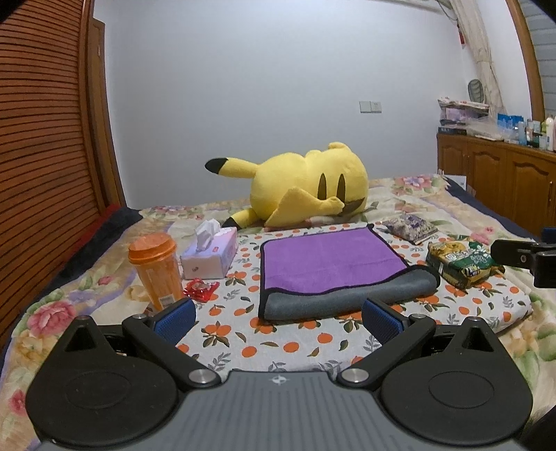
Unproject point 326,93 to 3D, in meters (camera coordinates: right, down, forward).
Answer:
(0.332, -1.057, 1.621)

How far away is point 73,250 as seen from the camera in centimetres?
64.3

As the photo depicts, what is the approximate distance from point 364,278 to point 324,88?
1645mm

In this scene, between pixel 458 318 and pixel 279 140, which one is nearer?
pixel 458 318

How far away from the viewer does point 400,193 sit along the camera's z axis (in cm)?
102.1

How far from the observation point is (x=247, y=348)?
1.095ft

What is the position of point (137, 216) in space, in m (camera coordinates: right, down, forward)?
(-0.576, -0.098, 0.923)

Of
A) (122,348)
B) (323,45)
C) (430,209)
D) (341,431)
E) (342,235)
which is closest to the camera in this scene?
(341,431)

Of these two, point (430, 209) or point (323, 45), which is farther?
point (323, 45)

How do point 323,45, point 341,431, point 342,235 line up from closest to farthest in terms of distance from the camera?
point 341,431 → point 342,235 → point 323,45

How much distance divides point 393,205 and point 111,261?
0.95 meters

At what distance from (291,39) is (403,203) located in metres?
1.47

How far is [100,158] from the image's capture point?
0.80 metres

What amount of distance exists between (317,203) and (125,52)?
6.663 feet

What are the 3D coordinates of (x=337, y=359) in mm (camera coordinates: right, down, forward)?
(73, 151, 299)

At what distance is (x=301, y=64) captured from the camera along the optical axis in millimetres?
1529

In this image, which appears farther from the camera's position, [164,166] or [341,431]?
[164,166]

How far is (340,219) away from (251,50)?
1.50 metres

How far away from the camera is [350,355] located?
0.30 metres

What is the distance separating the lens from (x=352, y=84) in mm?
1593

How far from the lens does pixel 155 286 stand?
1.218 feet

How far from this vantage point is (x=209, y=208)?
107.5 centimetres

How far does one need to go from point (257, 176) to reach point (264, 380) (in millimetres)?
774
